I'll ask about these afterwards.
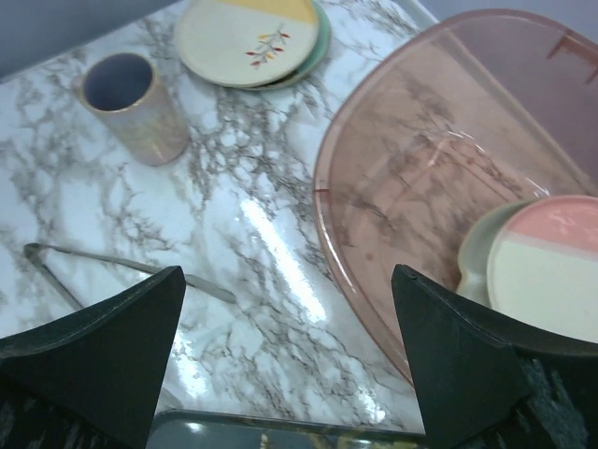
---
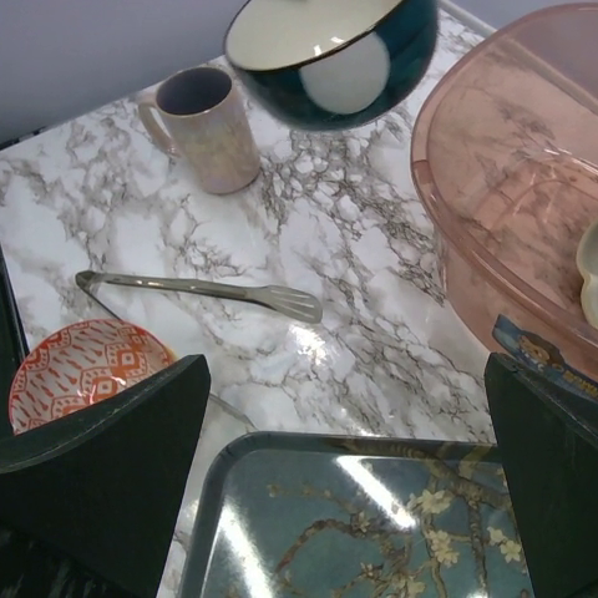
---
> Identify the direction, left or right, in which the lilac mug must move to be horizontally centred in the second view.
right
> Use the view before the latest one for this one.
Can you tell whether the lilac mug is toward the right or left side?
left
